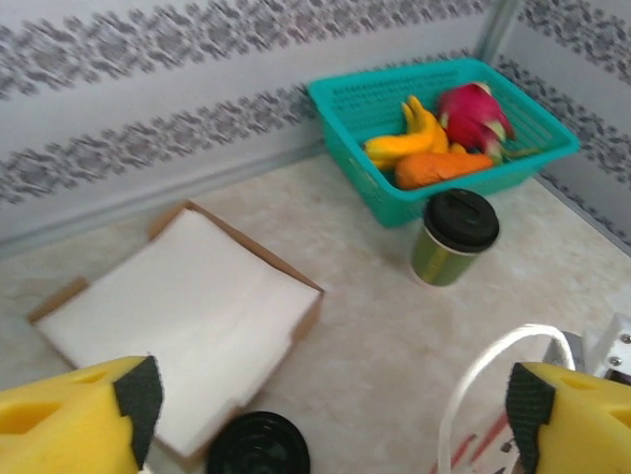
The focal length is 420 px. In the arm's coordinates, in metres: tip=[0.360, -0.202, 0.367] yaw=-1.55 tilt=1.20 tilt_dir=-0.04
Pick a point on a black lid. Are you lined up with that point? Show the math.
Black lid: at (260, 447)
Going straight down, the gripper lands: below the picture
Gap right in the picture ≈ -0.011 m
Gap up in the picture ≈ 0.070 m
Picture right, in the arm's axes = (cos(yaw), sin(yaw)) = (cos(-1.55), sin(-1.55)) = (0.021, -1.000)
Picture up, in the arm's axes = (-sin(yaw), cos(yaw)) = (1.000, 0.021)
Move = gap right * picture right + gap up * picture up = -0.011 * (0.021, -1.000) + 0.070 * (1.000, 0.021) = (0.070, 0.012) m
Goal = tip + move = (0.360, -0.202) + (0.070, 0.012) = (0.430, -0.190) m
Distance to move = sqrt(0.070^2 + 0.012^2) = 0.071 m
Lined up (within 0.02 m)? 0.071 >= 0.02, so no
